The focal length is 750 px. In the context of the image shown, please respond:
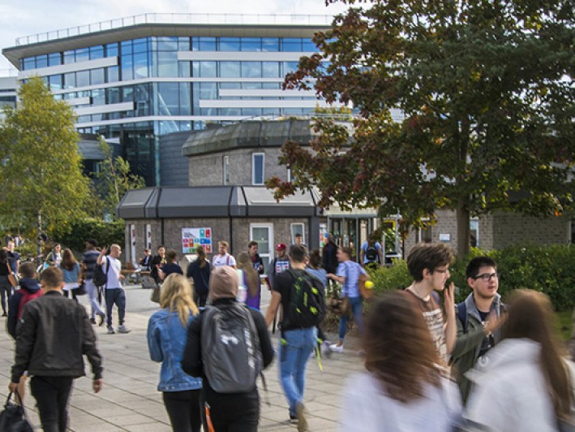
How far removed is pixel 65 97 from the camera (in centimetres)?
7652

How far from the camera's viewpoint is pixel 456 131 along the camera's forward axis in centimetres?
1460

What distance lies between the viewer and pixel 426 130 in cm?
1497

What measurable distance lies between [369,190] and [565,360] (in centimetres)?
1155

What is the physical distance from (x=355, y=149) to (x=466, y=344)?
10671mm

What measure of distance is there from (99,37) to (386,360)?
74777mm

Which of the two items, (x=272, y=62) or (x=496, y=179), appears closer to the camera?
(x=496, y=179)

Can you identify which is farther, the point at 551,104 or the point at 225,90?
the point at 225,90

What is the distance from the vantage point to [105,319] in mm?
17892

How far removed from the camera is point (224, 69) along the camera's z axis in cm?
7127

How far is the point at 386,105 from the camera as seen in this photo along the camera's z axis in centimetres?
1558

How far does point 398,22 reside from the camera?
1574 centimetres

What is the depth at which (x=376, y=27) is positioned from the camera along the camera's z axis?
15.6m

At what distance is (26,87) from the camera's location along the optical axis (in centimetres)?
3899

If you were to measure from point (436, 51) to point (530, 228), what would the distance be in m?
12.9

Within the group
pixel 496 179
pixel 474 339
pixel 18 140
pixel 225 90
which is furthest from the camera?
pixel 225 90

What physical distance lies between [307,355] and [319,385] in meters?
2.29

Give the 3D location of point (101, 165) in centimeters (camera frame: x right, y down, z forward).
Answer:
(-1575, -430, 6362)

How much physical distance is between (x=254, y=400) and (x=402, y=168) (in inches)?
395

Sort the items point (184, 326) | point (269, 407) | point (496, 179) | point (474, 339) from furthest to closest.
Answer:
point (496, 179) > point (269, 407) > point (184, 326) > point (474, 339)

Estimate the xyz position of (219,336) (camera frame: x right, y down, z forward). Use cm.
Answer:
(-45, 79, 491)

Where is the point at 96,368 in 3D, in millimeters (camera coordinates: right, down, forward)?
(-1606, 1282, 6323)

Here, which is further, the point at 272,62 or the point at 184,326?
the point at 272,62
